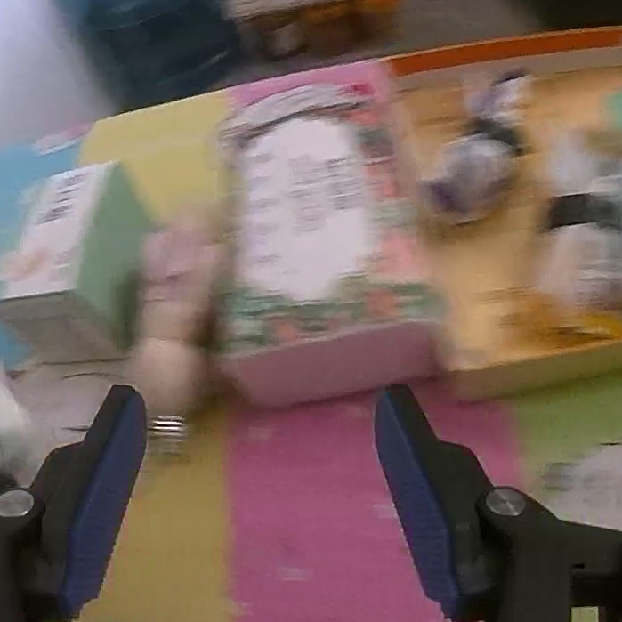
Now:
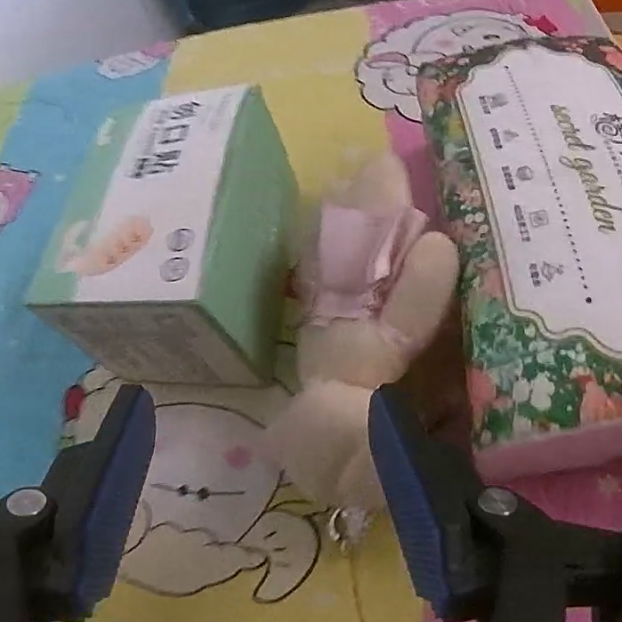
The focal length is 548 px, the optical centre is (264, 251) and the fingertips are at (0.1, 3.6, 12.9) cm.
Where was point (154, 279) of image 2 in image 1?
[50, 280]
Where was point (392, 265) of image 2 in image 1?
[184, 265]
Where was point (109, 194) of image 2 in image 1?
[25, 234]
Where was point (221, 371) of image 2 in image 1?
[100, 345]
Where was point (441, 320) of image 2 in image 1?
[210, 296]
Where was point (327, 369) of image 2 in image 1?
[149, 330]
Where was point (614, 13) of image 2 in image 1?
[414, 74]
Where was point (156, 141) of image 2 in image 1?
[53, 201]
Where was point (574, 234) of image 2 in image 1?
[287, 236]
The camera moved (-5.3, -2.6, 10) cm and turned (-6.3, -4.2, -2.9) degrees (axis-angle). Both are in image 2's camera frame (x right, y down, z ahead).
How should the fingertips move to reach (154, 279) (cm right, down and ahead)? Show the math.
Match in image 1: (50, 280)
Lens distortion: small
With the camera's turn undone = (50, 280) rotated by (6.3, 4.2, 2.9) degrees = (95, 210)
Parallax in y = 210 − 279 = -69 px
Pixels from centre = 210 − 251 = -41 px
Depth = (focal length × move down − pixels from centre × move ahead) ÷ parallax = (548 × (-2.6) − (-41) × 10) ÷ (-69) = (-1424.8 − (-410)) ÷ (-69) = -1014.8 ÷ (-69) = 14.7 cm
Right of the camera = (x − centre x) × depth ÷ focal length = (154 − 264) × 14.7 ÷ 548 = -3.0 cm
Down from the camera = (y − centre y) × depth ÷ focal length = (279 − 251) × 14.7 ÷ 548 = 0.8 cm
From the fingertips = (right, down, depth) − fingertips = (-3.0, 0.8, 14.7) − (0.1, 3.6, 12.9) = (-3.1, -2.8, 1.8) cm
Between the fingers? no
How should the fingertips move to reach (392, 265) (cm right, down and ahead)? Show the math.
Match in image 1: (184, 265)
Lens distortion: small
With the camera's turn undone = (184, 265) rotated by (6.3, 4.2, 2.9) degrees = (225, 202)
Parallax in x = 225 − 392 = -167 px
Pixels from centre = 225 − 264 = -39 px
Depth = (focal length × move right − pixels from centre × move ahead) ÷ parallax = (548 × (-5.3) − (-39) × 10) ÷ (-167) = (-2904.4 − (-390)) ÷ (-167) = -2514.4 ÷ (-167) = 15.1 cm
Right of the camera = (x − centre x) × depth ÷ focal length = (392 − 264) × 15.1 ÷ 548 = 3.5 cm
Down from the camera = (y − centre y) × depth ÷ focal length = (265 − 251) × 15.1 ÷ 548 = 0.4 cm
From the fingertips = (right, down, depth) − fingertips = (3.5, 0.4, 15.1) − (0.1, 3.6, 12.9) = (3.4, -3.2, 2.2) cm
Between the fingers? no
